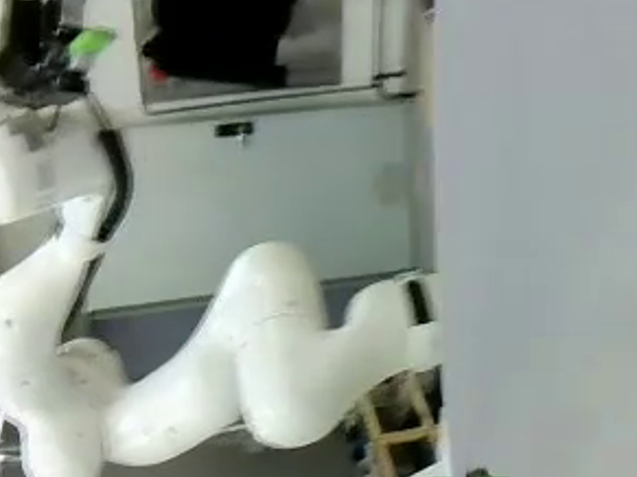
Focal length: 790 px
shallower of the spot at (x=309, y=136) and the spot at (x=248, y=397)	the spot at (x=248, y=397)
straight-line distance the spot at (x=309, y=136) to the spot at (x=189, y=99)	78 cm
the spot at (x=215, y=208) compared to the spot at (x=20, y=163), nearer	the spot at (x=20, y=163)
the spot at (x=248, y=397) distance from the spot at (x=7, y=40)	46 cm
